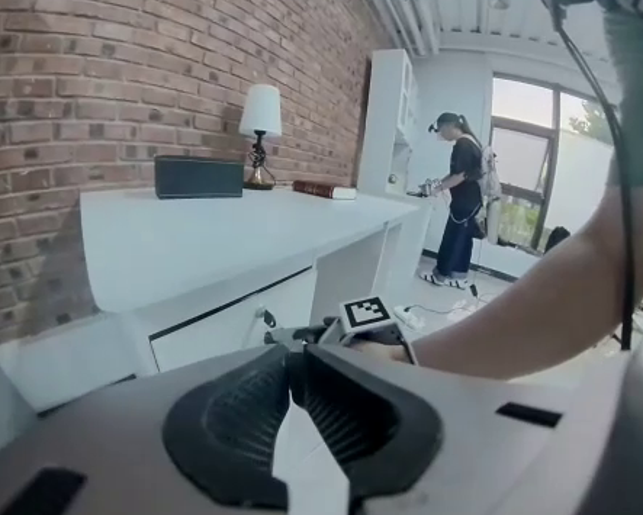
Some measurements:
Seen from the camera, the black box at (201, 176) lies at a depth of 416 mm.
Seen from the camera, pixel (353, 131) lies at a depth of 1525 mm.
Seen from the camera, the lamp at (257, 128) lies at a depth of 628 mm.
Seen from the camera, pixel (202, 221) lies at a depth of 294 mm.
Seen from the camera, pixel (414, 55) lies at a depth of 1950 mm.
